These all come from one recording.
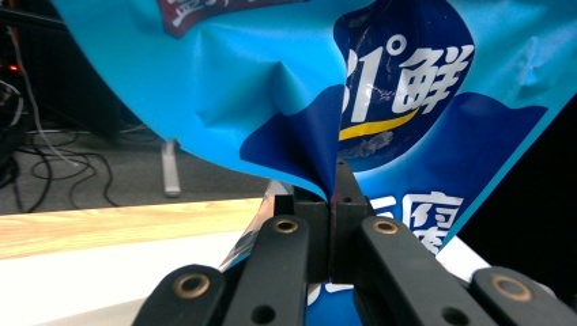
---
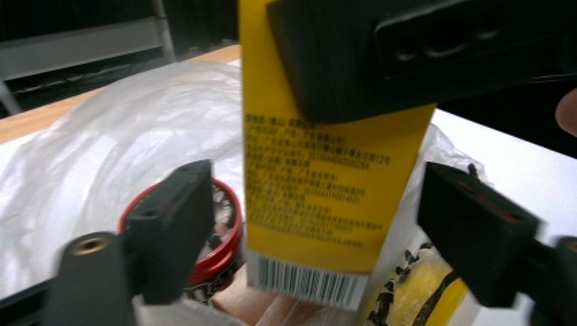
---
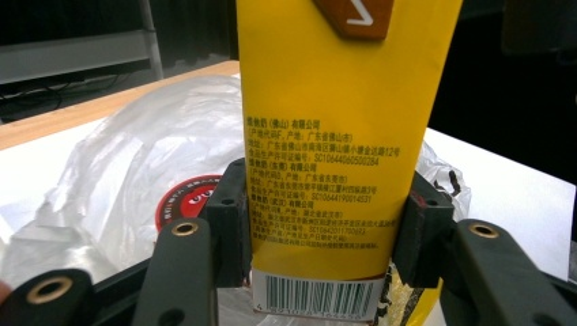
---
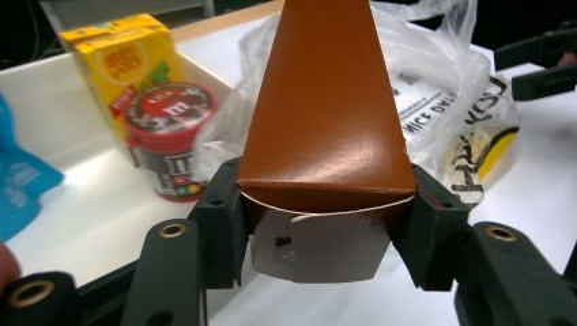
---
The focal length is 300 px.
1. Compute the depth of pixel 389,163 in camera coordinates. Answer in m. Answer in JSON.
{"answer_m": 0.089}
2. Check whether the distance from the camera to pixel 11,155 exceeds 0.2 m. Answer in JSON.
{"answer": true}
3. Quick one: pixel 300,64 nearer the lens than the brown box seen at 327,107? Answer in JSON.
{"answer": false}
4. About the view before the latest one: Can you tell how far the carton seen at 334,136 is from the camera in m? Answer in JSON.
{"answer_m": 0.070}
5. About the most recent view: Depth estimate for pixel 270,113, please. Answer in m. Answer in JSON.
{"answer_m": 0.109}
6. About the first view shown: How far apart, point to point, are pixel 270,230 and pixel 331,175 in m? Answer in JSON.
{"answer_m": 0.023}
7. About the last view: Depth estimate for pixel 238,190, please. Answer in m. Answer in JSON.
{"answer_m": 0.083}
